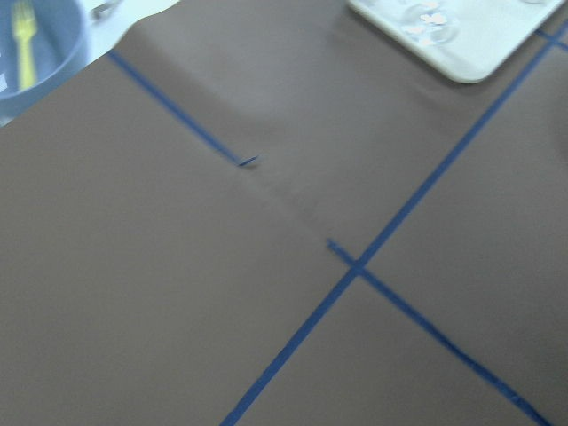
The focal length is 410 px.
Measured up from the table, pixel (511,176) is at 0.0 inches.
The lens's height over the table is 15.2 inches.
